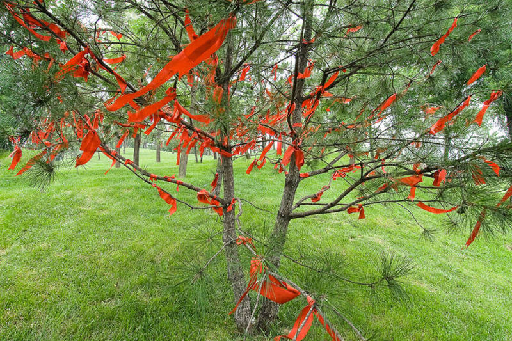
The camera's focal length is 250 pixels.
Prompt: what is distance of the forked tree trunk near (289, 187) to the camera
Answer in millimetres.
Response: 1500 mm

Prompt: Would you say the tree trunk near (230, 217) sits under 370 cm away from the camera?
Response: Yes

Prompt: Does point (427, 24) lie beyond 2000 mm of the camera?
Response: No

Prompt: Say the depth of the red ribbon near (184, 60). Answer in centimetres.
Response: 64.5 cm

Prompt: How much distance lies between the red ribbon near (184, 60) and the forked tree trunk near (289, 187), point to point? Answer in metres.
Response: 1.019 m

